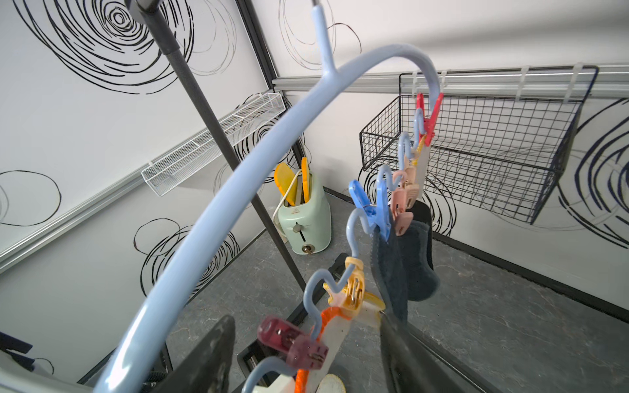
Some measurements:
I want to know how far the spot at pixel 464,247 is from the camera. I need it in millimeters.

587 mm

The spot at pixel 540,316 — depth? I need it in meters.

0.435 m

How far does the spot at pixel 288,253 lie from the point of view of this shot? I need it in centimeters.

45.9 cm

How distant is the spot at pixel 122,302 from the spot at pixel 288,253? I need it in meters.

0.590 m

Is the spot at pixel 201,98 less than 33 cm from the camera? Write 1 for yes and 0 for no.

1

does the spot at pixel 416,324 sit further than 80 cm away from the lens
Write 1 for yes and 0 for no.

0

